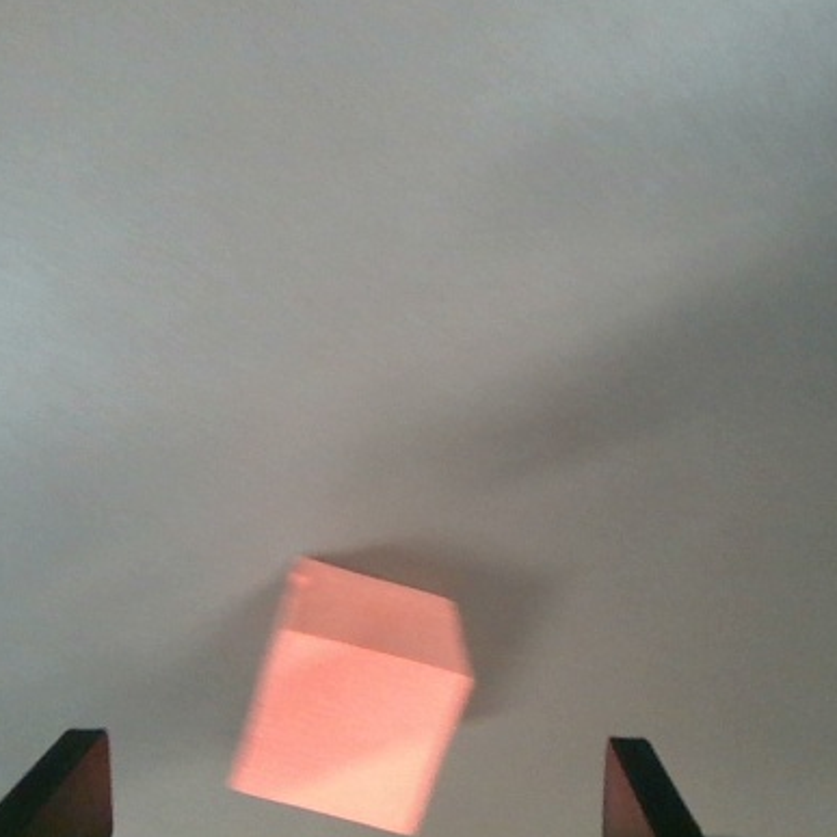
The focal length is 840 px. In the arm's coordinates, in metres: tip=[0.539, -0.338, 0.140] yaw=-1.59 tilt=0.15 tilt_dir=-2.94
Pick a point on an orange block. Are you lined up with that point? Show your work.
Orange block: at (355, 697)
Going straight down, the gripper lands at: (369, 546)
Error right in the picture ≈ -0.004 m
Error up in the picture ≈ -0.028 m
Picture right, in the arm's axes = (cos(yaw), sin(yaw)) = (cos(-1.59), sin(-1.59)) = (-0.019, -1.000)
Picture up, in the arm's axes = (-sin(yaw), cos(yaw)) = (1.000, -0.019)
Move = error right · picture right + error up · picture up = -0.004 · (-0.019, -1.000) + (-0.028) · (1.000, -0.019) = (-0.028, 0.005) m
Goal = tip + move = (0.539, -0.338) + (-0.028, 0.005) = (0.511, -0.333) m
Distance to move = √((-0.028)² + 0.005²) = 0.028 m
Lined up (within 0.02 m)? 0.028 ≥ 0.02, so no
